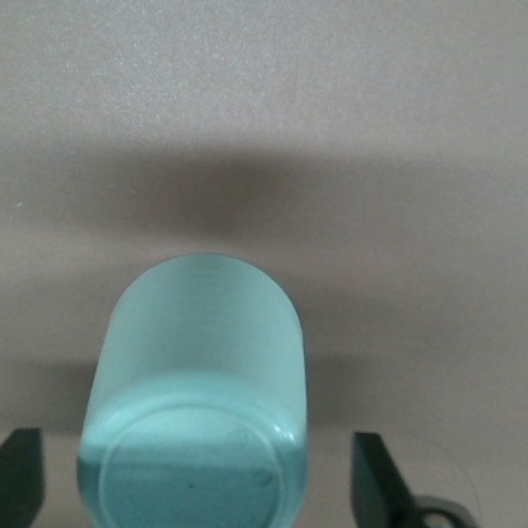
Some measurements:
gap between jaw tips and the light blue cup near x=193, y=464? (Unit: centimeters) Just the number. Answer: 3.3
